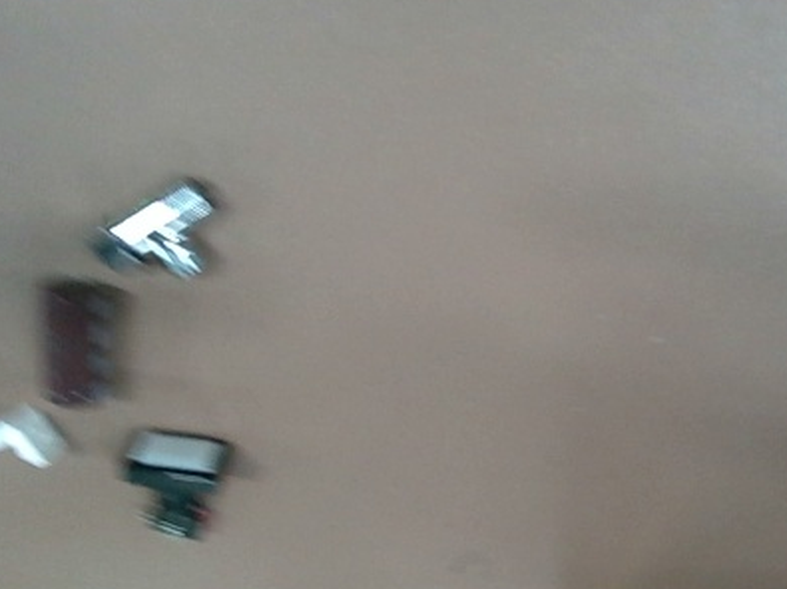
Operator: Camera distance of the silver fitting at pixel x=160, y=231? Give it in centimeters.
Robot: around 36.9 centimeters
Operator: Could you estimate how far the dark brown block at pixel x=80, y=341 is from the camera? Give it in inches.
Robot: around 15.1 inches
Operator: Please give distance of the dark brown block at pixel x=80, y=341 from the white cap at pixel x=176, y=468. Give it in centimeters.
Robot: around 8.0 centimeters
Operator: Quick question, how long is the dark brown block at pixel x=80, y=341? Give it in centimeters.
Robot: around 6.4 centimeters
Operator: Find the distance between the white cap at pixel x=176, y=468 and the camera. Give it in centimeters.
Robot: around 41.0 centimeters
